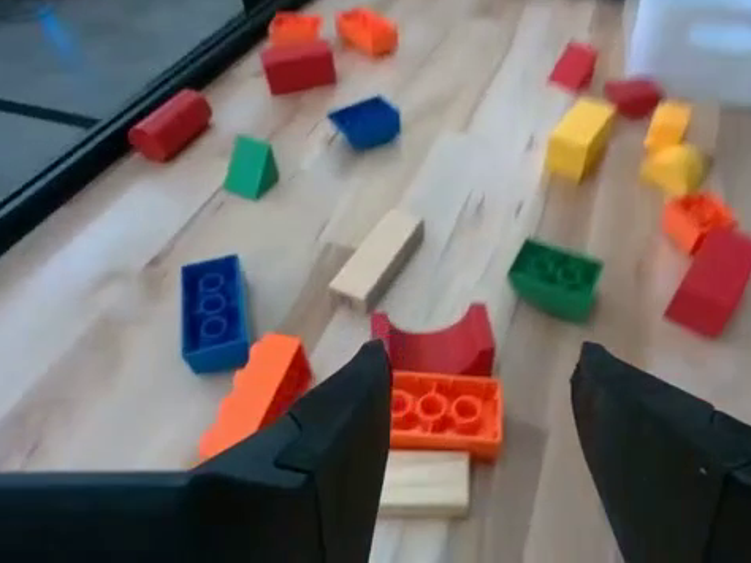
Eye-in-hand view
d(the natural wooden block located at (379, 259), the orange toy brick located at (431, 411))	4 inches
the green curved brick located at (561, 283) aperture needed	2 inches
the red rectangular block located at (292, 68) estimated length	2 inches
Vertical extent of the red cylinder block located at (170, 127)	1 inch
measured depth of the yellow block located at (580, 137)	14 inches
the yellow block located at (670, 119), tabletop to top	1 inch
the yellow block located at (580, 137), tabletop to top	1 inch
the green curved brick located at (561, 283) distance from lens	11 inches
